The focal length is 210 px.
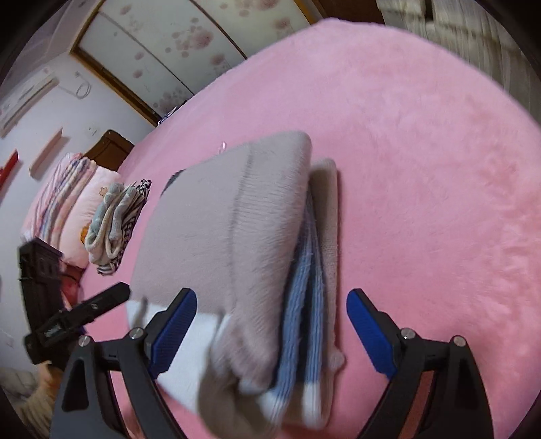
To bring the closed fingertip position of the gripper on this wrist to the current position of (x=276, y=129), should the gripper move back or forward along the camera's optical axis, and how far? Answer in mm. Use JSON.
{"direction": "forward", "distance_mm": 135}

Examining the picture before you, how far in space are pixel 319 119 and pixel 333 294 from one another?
205 millimetres

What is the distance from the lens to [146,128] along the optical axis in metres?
1.95

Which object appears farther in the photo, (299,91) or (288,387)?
(299,91)

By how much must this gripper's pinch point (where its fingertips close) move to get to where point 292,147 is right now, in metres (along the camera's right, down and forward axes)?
(0.013, -0.097, 0.008)

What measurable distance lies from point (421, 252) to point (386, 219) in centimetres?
3.5

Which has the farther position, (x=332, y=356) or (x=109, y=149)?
(x=109, y=149)

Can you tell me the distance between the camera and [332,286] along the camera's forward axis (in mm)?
126

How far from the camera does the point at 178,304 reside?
0.09 m

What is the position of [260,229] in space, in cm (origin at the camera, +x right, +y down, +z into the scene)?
(-0.6, -0.2, 11.8)

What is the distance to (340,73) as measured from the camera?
0.835ft

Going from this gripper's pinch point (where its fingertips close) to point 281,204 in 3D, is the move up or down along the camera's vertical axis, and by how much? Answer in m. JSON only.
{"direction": "up", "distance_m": 0.053}

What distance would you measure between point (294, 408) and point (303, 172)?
0.488 ft

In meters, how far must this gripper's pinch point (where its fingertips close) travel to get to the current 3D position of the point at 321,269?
0.03

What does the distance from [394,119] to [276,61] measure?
58.4 centimetres

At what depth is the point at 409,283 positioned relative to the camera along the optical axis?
106 mm

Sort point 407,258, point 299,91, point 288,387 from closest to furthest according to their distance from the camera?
1. point 288,387
2. point 407,258
3. point 299,91

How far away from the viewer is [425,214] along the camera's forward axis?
0.12 meters

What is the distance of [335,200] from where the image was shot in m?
0.15

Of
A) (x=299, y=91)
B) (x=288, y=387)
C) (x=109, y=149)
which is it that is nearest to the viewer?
(x=288, y=387)

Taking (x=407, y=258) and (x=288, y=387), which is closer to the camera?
(x=288, y=387)

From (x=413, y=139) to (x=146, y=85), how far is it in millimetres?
2672

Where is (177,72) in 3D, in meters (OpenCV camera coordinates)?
(-1.000, -1.695, 1.505)

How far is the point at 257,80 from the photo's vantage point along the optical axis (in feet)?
1.58

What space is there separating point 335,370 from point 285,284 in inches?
2.72

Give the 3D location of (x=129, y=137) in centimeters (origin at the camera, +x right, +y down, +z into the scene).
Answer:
(-160.9, -107.7, 173.6)

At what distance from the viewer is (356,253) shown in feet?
0.44
